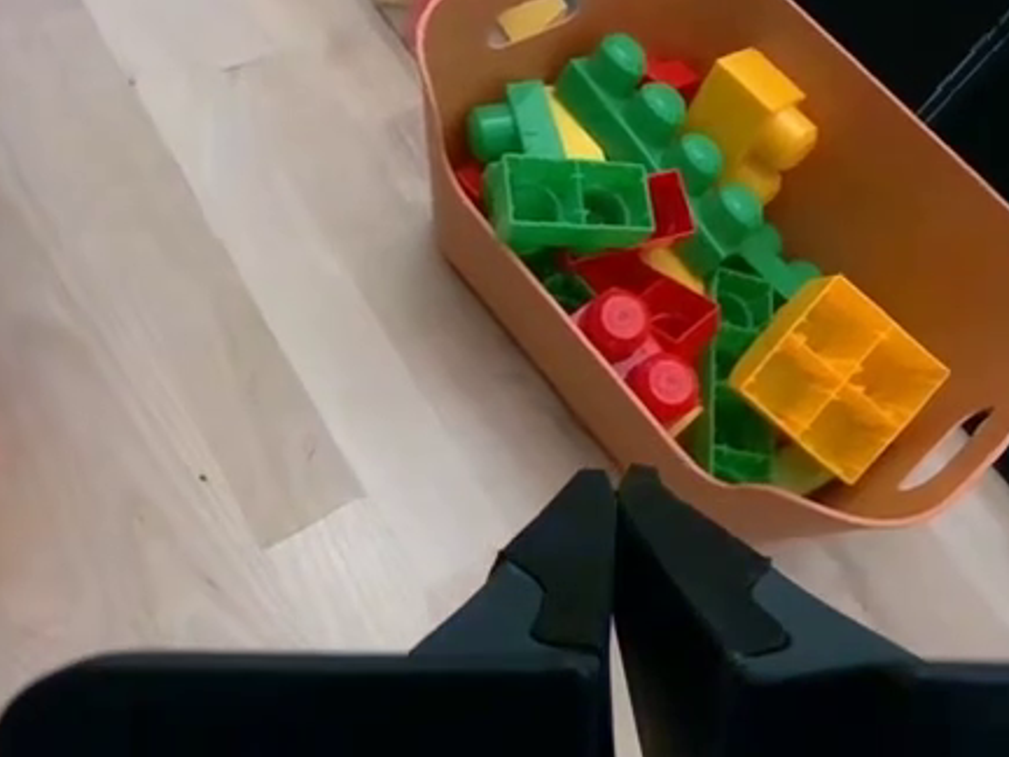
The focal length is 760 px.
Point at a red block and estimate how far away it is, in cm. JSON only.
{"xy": [666, 183], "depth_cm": 34.8}
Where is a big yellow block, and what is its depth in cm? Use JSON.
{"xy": [837, 374], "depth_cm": 32.0}
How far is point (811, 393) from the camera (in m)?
0.325
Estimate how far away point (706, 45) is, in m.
0.391
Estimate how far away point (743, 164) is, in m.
0.375
